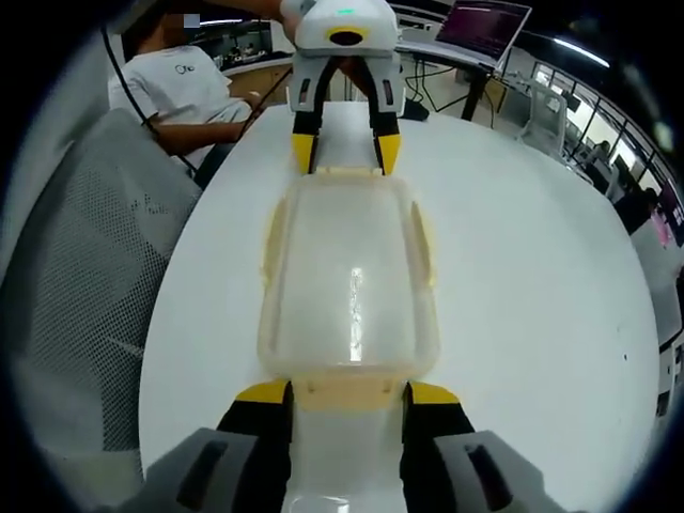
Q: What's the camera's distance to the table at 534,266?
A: 16.8 cm.
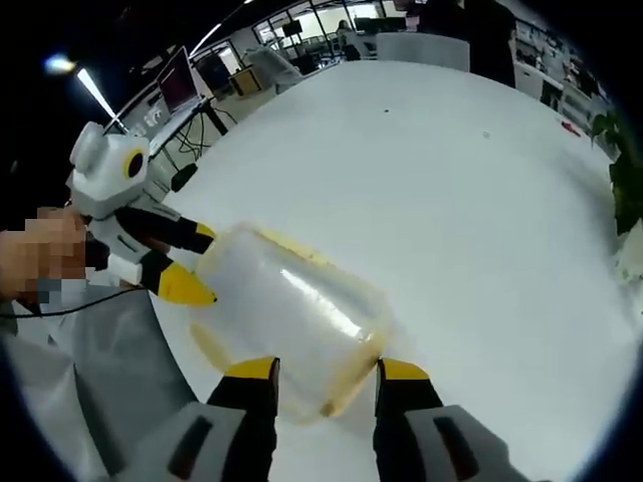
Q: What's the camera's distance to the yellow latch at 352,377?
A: 16.9 cm.
